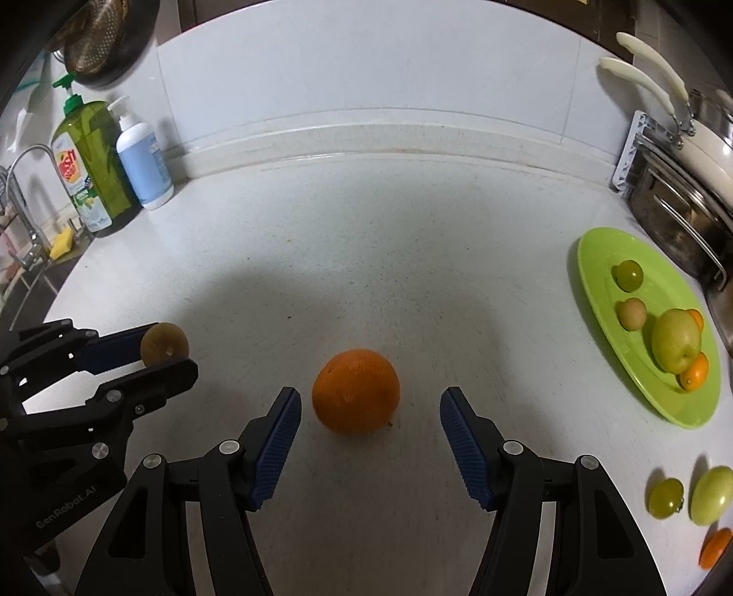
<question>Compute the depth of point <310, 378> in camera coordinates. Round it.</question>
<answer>16 centimetres, roughly.</answer>
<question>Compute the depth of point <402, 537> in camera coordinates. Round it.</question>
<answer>10 centimetres, roughly.</answer>
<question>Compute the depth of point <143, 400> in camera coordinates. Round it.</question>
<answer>8 centimetres, roughly.</answer>
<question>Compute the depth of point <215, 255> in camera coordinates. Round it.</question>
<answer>23 centimetres, roughly.</answer>
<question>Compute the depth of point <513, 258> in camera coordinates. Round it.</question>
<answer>21 centimetres, roughly.</answer>
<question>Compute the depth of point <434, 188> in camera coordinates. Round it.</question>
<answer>28 centimetres, roughly.</answer>
